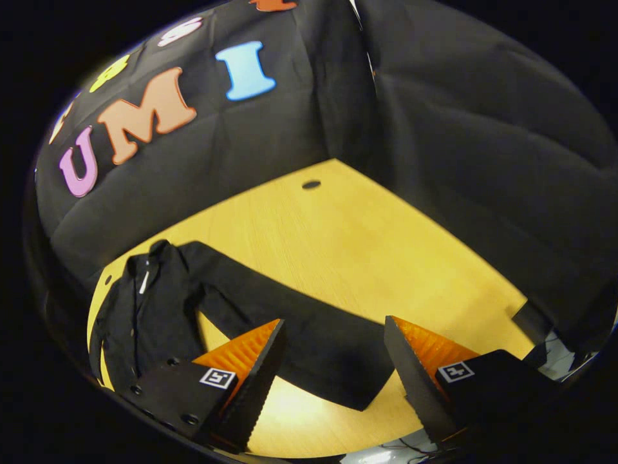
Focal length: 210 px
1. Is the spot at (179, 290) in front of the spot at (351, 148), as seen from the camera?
Yep.
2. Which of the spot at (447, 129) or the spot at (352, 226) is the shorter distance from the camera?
spot at (352, 226)
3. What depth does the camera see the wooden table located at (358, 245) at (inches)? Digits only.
13.2
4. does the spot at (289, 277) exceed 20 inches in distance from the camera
Nope.
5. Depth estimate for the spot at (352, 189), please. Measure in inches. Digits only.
20.3
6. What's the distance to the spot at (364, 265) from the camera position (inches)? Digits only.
11.7
